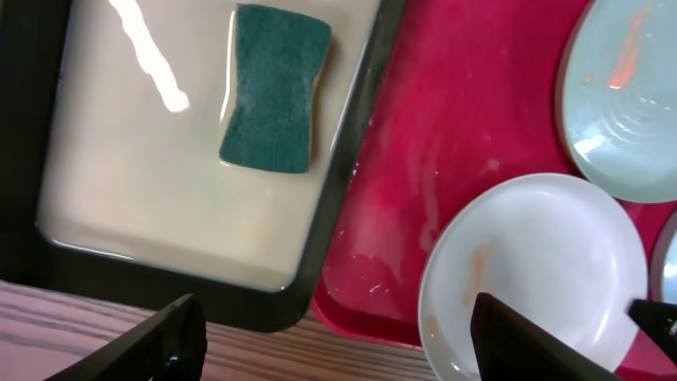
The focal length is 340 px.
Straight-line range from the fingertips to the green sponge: 15.5 cm.
